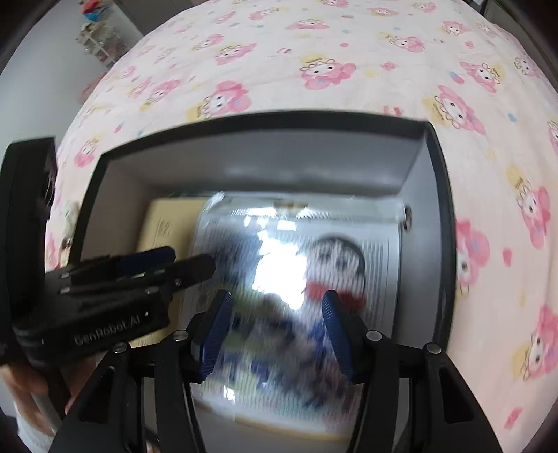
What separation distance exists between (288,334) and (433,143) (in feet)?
0.517

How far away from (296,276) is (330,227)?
0.046 m

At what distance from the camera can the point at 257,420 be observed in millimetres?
130

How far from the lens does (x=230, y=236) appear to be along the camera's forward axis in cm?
17.9

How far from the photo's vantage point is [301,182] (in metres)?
0.188

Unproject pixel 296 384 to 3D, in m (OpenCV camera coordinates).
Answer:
(0.015, 0.109, 0.133)

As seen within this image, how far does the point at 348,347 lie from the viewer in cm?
7.3

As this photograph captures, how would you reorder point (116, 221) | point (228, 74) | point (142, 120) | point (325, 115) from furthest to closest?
point (142, 120) > point (228, 74) > point (116, 221) > point (325, 115)

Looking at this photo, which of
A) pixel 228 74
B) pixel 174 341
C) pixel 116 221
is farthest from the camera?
pixel 228 74

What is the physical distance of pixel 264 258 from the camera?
165 mm

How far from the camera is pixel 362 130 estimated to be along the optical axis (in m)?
0.112

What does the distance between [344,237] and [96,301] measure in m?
0.158

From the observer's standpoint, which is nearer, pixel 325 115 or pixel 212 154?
pixel 325 115

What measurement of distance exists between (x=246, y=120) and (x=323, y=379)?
7.37 inches

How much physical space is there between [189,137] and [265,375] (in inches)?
7.57

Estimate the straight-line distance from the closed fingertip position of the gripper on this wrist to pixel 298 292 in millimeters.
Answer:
26

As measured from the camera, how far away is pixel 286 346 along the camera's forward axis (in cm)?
14.3

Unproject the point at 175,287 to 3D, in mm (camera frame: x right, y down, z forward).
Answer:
(-61, 29, 116)

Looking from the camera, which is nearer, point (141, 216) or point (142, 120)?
point (141, 216)

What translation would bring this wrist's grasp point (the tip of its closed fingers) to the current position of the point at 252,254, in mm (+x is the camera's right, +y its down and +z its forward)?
(-20, -23, 39)

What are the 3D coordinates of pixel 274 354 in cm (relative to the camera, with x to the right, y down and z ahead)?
(-0.1, 8.7, 14.4)

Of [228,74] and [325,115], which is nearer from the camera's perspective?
[325,115]

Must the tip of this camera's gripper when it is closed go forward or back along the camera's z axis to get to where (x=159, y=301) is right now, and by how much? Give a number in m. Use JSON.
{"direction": "back", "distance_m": 0.043}

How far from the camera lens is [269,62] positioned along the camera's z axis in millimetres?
263

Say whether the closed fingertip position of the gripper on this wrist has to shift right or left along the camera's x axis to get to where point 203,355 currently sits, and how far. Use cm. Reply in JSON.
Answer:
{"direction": "left", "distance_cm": 2.9}

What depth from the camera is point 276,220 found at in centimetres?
17.5

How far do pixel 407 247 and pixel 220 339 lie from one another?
139 mm
